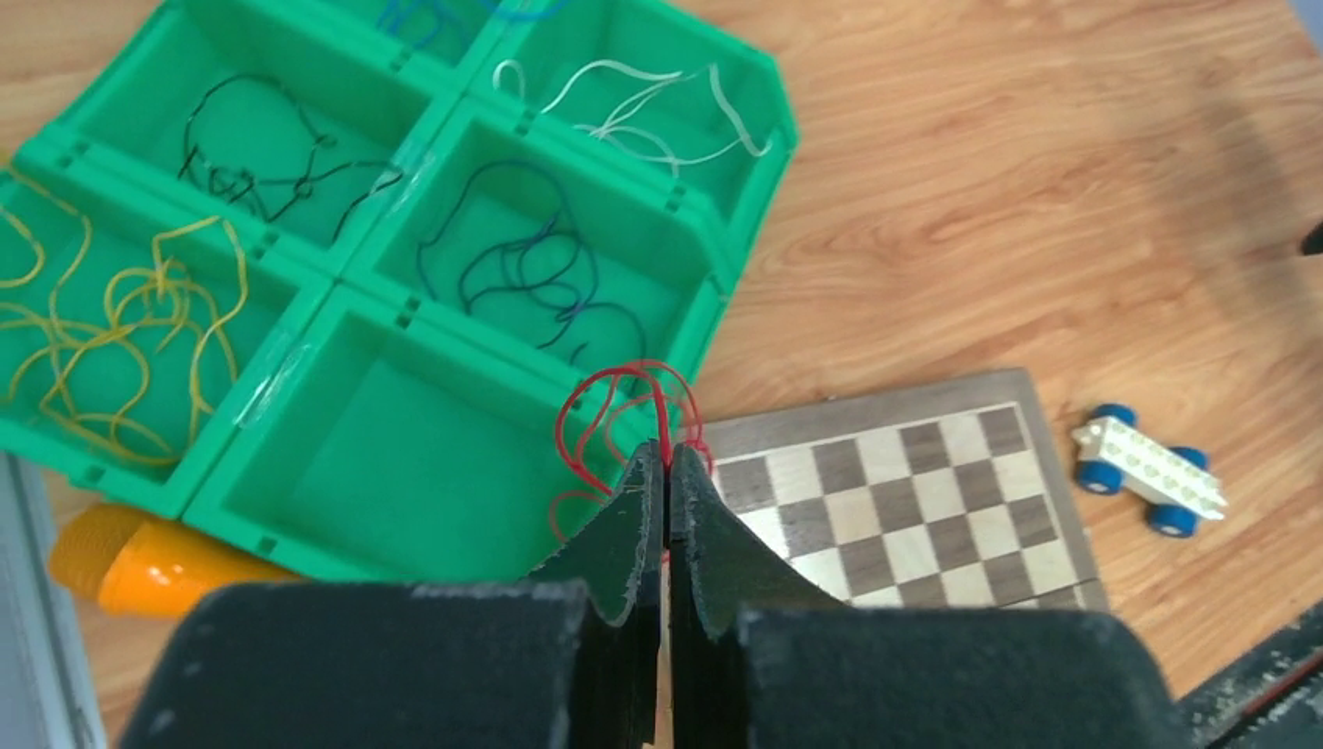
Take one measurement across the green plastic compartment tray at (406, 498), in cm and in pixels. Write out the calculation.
Real span ≈ 15.5 cm
Opposite edges: (267, 407), (550, 524)
Span in the image = √((550 - 267)² + (524 - 407)²) = 306 px
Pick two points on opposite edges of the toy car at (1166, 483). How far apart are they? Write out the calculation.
Real span ≈ 11.9 cm
Opposite edges: (1073, 429), (1222, 517)
Span in the image = √((1222 - 1073)² + (517 - 429)²) = 173 px
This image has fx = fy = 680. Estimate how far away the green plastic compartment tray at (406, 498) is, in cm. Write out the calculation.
Depth = focal length · real span / span in the image = 680 · 15.5 / 306 = 34.4 cm
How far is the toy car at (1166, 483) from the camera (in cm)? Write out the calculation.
Depth = focal length · real span / span in the image = 680 · 11.9 / 173 = 46.8 cm
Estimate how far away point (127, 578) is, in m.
0.290
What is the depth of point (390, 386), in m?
0.379
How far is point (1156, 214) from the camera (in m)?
0.565
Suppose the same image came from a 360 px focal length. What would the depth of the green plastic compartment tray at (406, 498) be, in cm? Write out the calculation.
Depth = focal length · real span / span in the image = 360 · 15.5 / 306 = 18.2 cm
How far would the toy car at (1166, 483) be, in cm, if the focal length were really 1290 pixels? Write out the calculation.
Depth = focal length · real span / span in the image = 1290 · 11.9 / 173 = 88.7 cm
